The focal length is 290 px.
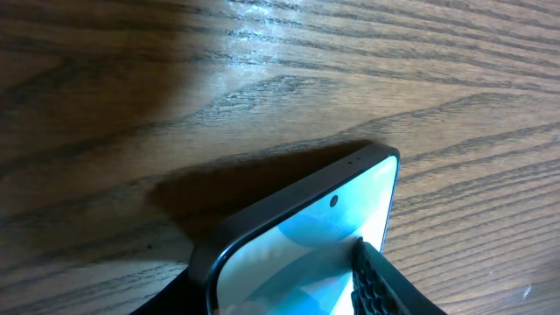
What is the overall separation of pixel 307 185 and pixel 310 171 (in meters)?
0.014

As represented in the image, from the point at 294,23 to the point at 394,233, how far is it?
95 mm

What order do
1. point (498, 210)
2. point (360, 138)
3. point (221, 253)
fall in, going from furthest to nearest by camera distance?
point (498, 210) → point (360, 138) → point (221, 253)

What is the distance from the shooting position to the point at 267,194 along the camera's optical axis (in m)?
0.092

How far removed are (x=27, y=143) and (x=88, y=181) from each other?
15 millimetres

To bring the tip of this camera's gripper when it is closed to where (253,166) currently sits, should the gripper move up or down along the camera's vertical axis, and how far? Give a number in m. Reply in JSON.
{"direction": "up", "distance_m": 0.031}

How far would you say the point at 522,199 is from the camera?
0.486ft

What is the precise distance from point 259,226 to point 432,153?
0.259 feet

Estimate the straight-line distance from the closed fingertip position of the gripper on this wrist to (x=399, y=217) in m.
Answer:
0.057

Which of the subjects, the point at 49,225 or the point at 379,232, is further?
the point at 379,232

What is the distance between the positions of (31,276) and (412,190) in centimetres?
12.9

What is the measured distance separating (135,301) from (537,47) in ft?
0.556

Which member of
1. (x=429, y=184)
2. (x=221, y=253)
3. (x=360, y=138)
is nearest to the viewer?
(x=221, y=253)

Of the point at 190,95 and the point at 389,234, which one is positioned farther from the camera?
the point at 389,234

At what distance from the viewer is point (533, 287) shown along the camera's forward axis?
0.205 meters

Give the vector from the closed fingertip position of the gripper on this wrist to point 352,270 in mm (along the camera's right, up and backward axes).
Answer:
(21, 1, 14)

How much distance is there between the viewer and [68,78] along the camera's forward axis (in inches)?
2.41

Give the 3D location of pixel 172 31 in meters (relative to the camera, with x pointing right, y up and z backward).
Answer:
(-0.025, 0.029, -0.064)

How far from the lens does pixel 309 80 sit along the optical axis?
0.264 ft

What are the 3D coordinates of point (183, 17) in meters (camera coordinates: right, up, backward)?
(-0.022, 0.032, -0.064)

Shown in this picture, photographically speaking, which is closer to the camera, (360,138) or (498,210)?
(360,138)

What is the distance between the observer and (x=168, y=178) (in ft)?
0.257

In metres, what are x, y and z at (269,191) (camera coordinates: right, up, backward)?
(-0.004, -0.011, -0.091)

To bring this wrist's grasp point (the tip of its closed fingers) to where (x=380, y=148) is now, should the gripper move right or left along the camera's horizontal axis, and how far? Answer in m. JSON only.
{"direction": "right", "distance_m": 0.033}

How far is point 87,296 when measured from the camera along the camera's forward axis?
0.279 ft

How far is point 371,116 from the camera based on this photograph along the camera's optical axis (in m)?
0.093

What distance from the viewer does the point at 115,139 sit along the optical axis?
0.069 m
